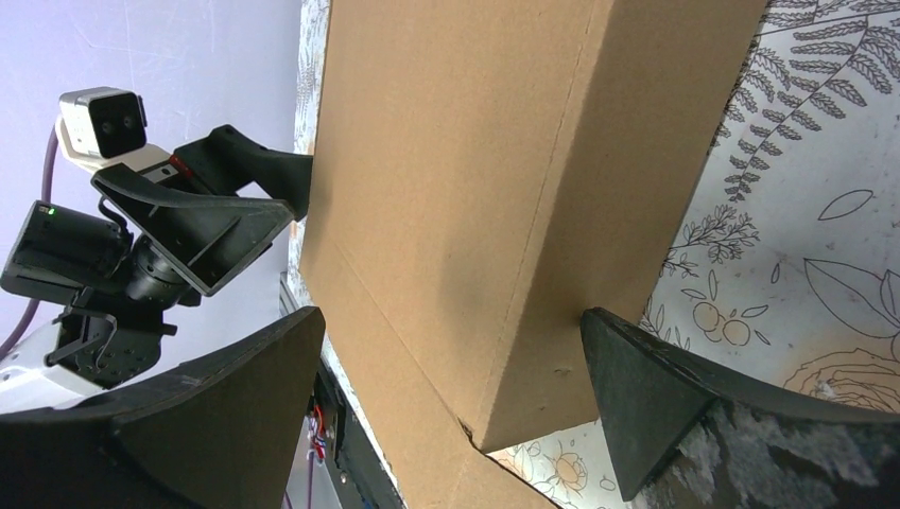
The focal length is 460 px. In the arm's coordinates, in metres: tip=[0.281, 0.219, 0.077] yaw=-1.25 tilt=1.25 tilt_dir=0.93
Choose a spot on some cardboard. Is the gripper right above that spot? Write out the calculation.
Cardboard: pixel (520, 116)
Going straight down, the gripper lands at: (476, 314)
Gap right in the image ≈ 0.025 m
Gap up in the image ≈ 0.060 m
Image right, in the arm's axes = (cos(yaw), sin(yaw)) = (cos(-1.25), sin(-1.25)) = (0.315, -0.949)
Image up, in the arm's axes = (-sin(yaw), cos(yaw)) = (0.949, 0.315)
Move = gap right × image right + gap up × image up = 0.025 × (0.315, -0.949) + 0.060 × (0.949, 0.315) = (0.065, -0.005) m
New position = tip + move = (0.281, 0.219) + (0.065, -0.005) = (0.346, 0.214) m
Distance to move = √(0.065² + (-0.005)²) = 0.065 m
Lined up (within 0.02 m)? 0.065 ≥ 0.02, so no
